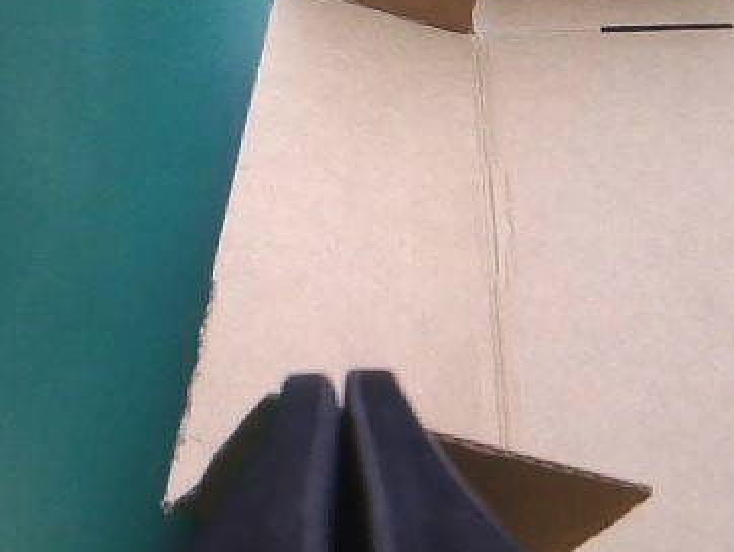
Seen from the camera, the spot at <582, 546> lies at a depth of 292 millimeters.
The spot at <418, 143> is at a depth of 419 millimeters.
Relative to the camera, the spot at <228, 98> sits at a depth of 455 millimeters.
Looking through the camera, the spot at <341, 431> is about 103 millimeters away.
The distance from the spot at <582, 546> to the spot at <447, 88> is 228 millimeters.
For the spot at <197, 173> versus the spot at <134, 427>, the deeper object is the spot at <197, 173>.
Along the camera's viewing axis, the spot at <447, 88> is 453 millimeters out.
